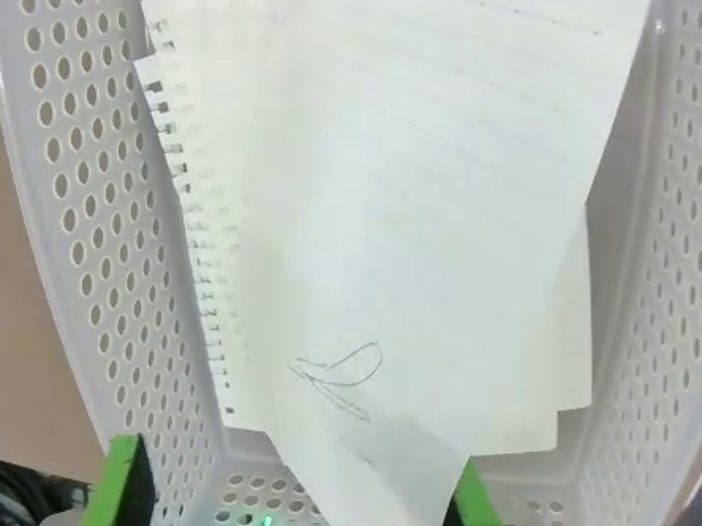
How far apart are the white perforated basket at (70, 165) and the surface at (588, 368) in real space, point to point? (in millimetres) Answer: 217 millimetres
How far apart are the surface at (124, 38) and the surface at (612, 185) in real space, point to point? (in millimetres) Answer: 185 millimetres
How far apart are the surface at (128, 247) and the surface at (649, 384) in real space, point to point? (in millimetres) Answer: 200 millimetres
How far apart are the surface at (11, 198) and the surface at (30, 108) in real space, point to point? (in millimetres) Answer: 121 millimetres
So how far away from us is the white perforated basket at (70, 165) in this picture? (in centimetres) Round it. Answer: 17 centimetres
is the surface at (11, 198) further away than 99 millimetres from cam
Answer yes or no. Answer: yes
